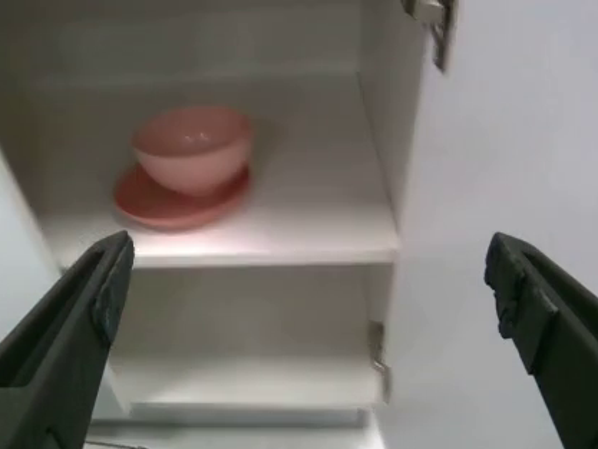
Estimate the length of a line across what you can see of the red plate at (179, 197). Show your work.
Real size ≈ 15.3 cm
Edges: (115, 197), (243, 197)
Size in the image = 243 - 115 = 128 px
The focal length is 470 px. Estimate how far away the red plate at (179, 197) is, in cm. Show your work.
Depth = focal length × real size / size in the image = 470 × 15.3 / 128 = 56.2 cm
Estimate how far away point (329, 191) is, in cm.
54.6
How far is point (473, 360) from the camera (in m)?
0.34
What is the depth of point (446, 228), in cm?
35.2
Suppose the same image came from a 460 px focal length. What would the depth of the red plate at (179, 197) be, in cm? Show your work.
Depth = focal length × real size / size in the image = 460 × 15.3 / 128 = 55.0 cm
